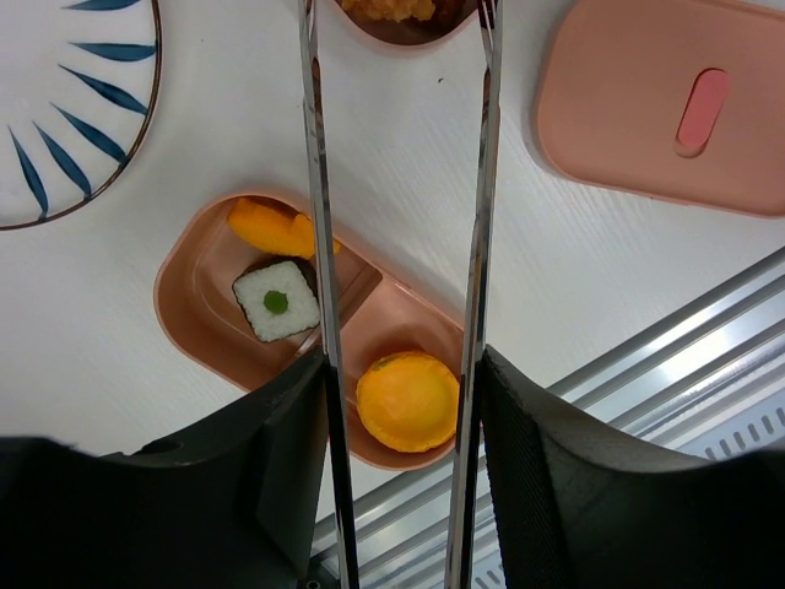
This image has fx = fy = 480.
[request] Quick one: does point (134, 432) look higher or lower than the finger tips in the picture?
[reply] lower
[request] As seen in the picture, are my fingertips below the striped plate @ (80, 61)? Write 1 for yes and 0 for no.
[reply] 1
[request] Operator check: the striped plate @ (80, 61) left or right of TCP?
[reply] left
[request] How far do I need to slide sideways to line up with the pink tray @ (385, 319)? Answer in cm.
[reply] left by 1.0 cm
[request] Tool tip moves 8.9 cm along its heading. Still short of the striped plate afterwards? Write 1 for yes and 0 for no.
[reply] 1
